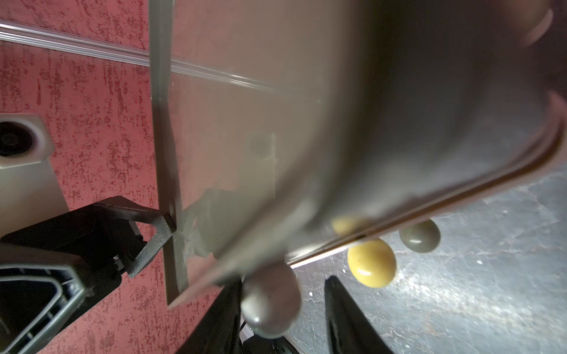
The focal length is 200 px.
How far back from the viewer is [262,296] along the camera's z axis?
0.08m

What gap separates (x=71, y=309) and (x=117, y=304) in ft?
2.13

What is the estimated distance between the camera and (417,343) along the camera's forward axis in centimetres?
21.5

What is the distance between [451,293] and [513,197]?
3.83 inches

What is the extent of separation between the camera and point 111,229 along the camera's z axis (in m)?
0.17

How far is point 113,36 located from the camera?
0.57 metres

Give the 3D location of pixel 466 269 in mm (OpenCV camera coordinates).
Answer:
(166, 80, 177)

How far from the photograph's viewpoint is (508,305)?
158mm

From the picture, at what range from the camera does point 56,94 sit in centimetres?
53.8

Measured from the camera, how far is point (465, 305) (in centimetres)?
18.0

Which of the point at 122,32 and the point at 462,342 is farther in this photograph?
the point at 122,32

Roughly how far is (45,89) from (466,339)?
3.066ft

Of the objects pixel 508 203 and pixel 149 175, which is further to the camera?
pixel 149 175

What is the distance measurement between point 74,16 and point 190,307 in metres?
0.83

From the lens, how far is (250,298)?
0.08 meters

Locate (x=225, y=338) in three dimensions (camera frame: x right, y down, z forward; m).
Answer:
(-0.020, 0.057, 0.073)

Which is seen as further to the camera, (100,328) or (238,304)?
(100,328)
